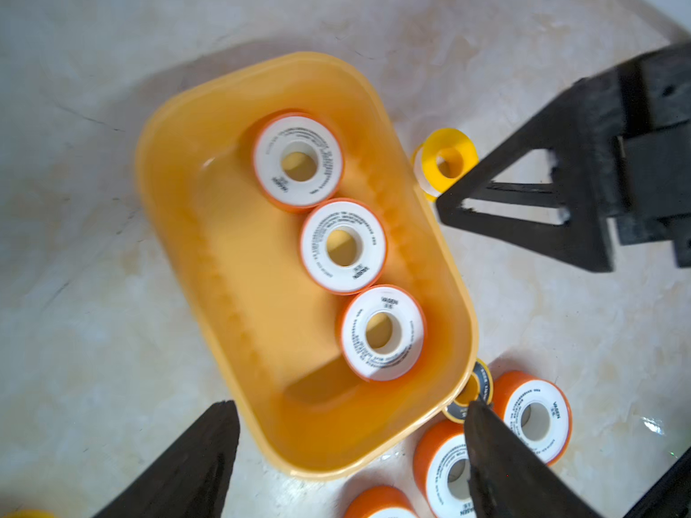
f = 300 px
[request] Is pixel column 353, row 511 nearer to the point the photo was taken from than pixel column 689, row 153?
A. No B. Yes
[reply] A.
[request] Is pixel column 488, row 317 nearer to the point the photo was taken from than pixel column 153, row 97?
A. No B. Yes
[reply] A.
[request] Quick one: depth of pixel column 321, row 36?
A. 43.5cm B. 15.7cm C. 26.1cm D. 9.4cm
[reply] C.
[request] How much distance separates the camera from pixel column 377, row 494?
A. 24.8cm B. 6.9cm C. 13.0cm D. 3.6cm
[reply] A.
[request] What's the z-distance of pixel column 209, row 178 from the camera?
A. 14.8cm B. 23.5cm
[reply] B.
